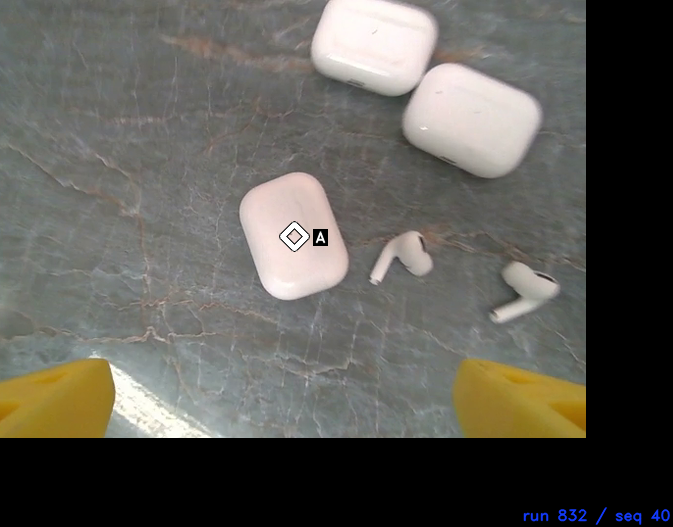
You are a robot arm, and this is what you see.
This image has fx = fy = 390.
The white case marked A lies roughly 0.10 metres from the fingertips.
